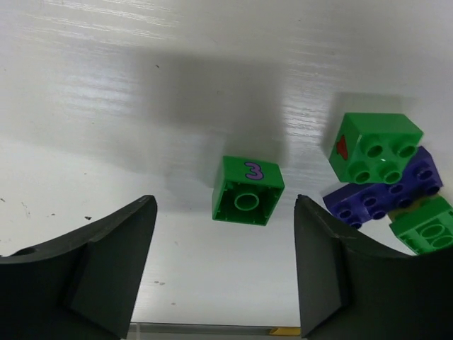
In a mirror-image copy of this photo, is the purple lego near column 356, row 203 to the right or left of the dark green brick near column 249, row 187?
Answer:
left
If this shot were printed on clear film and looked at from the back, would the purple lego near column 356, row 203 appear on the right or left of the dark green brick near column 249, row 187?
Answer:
left
